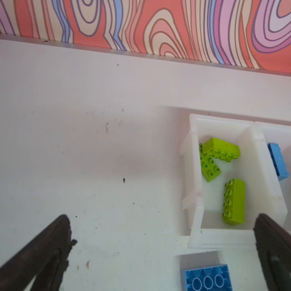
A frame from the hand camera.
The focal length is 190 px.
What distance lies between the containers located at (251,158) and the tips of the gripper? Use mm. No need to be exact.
274
